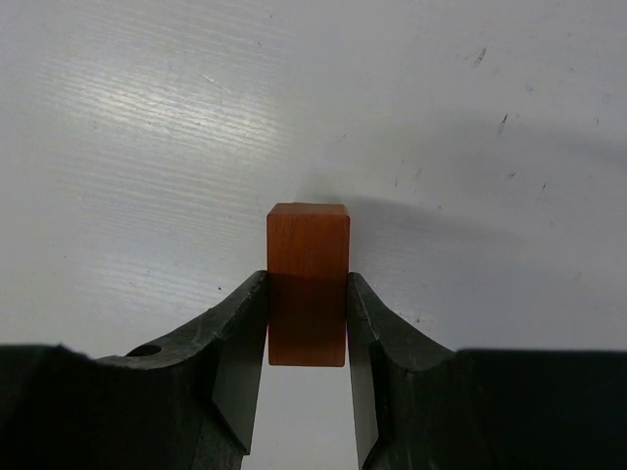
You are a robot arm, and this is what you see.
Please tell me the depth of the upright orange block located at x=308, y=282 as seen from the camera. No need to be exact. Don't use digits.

fourteen centimetres

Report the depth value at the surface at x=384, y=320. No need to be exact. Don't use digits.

ten centimetres

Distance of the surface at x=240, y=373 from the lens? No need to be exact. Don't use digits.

ten centimetres

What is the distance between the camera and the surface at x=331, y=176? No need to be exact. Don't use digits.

twenty-two centimetres

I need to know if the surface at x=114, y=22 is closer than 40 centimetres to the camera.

yep

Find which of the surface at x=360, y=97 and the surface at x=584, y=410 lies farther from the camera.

the surface at x=360, y=97

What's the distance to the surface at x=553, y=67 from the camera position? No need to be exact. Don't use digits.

twenty centimetres

